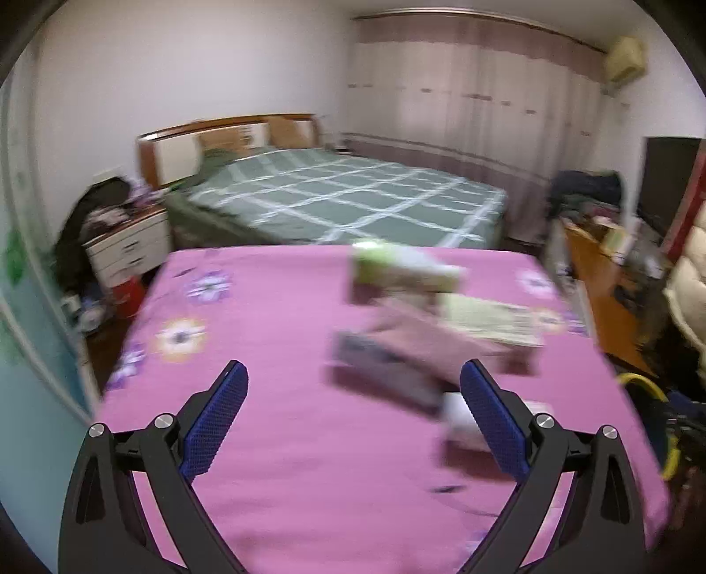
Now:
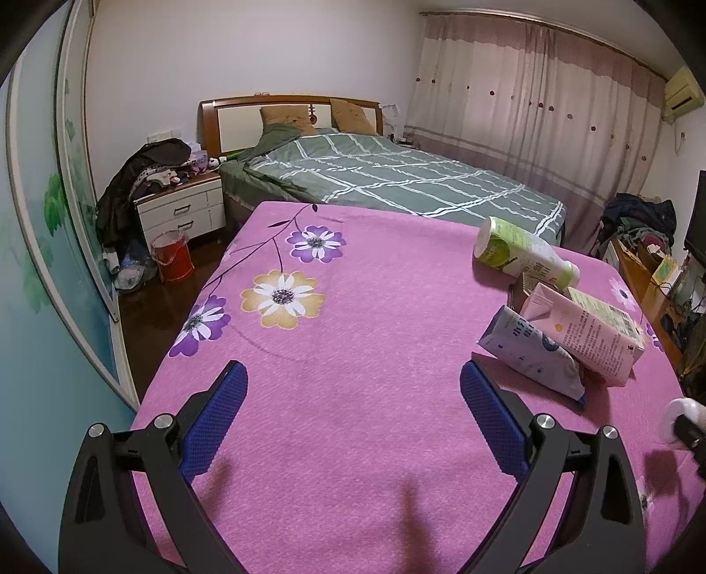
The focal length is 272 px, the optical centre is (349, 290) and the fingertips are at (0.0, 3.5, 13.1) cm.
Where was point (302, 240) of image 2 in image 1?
[200, 286]
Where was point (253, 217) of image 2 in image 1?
[166, 268]
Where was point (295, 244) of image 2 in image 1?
[194, 291]
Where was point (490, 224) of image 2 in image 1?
[357, 248]
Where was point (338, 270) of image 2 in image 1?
[224, 309]
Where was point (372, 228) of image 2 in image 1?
[255, 266]
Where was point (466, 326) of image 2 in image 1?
[323, 345]
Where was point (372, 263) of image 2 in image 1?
[252, 299]
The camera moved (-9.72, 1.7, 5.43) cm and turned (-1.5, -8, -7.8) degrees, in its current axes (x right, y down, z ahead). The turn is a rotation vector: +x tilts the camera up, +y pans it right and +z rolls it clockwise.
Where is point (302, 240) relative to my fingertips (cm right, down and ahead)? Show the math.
In image 1: (200, 286)
Lens distortion: too large to triangulate
Depth ≈ 29.5 cm
Right of the camera ≈ -5.2 cm
Down from the camera ≈ -5.6 cm
Offset = (right, down, depth) - fingertips = (-5.2, -5.6, 29.5) - (0.0, 3.5, 13.1) = (-5.2, -9.1, 16.4) cm
Between the fingers? no
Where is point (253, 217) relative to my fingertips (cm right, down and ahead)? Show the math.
In image 1: (166, 268)
Lens distortion: too large to triangulate
Depth ≈ 32.8 cm
Right of the camera ≈ -12.4 cm
Down from the camera ≈ -9.6 cm
Offset = (right, down, depth) - fingertips = (-12.4, -9.6, 32.8) - (0.0, 3.5, 13.1) = (-12.4, -13.1, 19.7) cm
Between the fingers? no
